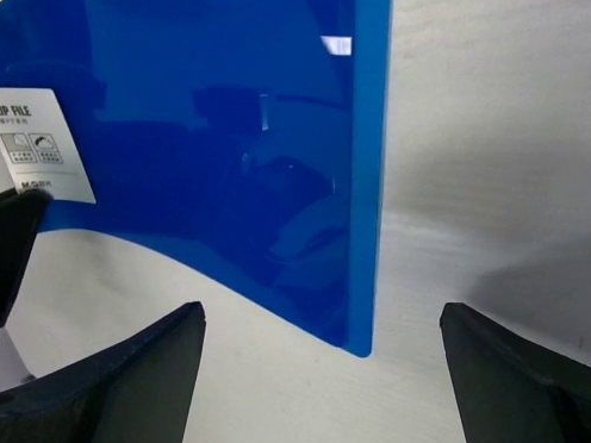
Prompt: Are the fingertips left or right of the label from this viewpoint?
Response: right

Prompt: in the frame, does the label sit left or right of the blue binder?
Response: left

